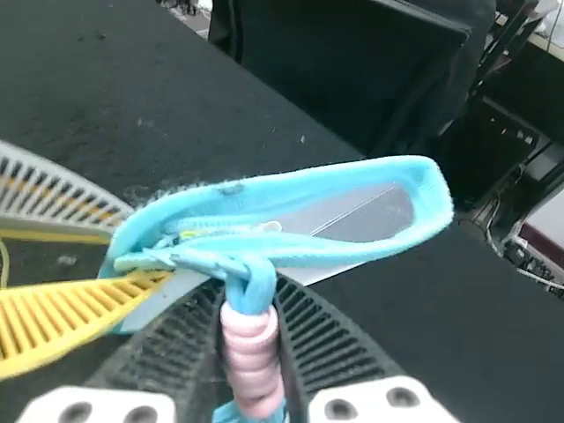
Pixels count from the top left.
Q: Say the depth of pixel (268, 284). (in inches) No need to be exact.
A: approximately 4 in
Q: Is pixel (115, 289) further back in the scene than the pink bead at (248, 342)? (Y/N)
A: Y
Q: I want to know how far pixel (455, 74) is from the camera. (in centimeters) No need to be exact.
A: approximately 64 cm
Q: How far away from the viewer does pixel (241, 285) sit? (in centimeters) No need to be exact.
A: approximately 11 cm
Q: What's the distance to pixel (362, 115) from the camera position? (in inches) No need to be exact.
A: approximately 28 in
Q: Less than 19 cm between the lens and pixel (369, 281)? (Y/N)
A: N
